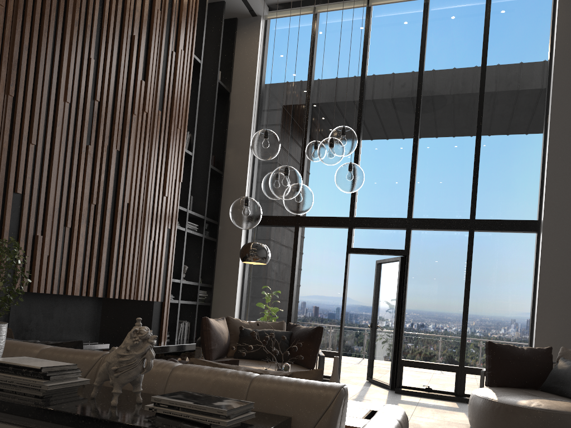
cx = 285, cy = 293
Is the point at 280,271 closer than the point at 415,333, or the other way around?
the point at 415,333

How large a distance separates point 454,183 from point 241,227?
15.0ft

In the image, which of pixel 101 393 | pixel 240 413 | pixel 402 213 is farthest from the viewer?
pixel 402 213

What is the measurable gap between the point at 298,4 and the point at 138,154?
4133mm

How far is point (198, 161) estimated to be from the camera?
24.8 feet

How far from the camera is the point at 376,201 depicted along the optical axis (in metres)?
7.37

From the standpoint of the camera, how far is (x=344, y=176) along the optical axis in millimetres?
3783

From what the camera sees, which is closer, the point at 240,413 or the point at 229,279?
the point at 240,413

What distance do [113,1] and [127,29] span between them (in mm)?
315

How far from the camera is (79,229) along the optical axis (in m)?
4.87

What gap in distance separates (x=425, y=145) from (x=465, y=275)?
201 centimetres

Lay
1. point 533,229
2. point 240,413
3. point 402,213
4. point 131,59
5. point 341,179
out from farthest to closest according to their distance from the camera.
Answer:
point 402,213 > point 533,229 > point 131,59 > point 341,179 > point 240,413

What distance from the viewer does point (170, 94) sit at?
6.13 metres

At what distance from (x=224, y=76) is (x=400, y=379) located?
5572 mm

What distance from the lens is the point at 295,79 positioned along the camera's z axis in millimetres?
7921

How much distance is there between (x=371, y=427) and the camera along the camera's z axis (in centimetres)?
194

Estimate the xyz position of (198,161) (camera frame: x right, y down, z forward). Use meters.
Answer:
(-1.35, -2.04, 7.57)

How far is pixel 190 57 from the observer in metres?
6.54

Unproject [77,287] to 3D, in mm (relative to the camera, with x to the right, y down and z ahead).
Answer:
(-2076, -56, 4877)

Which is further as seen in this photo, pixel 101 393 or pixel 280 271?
pixel 280 271

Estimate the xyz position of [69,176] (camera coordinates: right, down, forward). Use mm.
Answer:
(-2085, -1125, 4711)

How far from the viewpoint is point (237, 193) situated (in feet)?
25.8

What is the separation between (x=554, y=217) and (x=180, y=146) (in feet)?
16.3
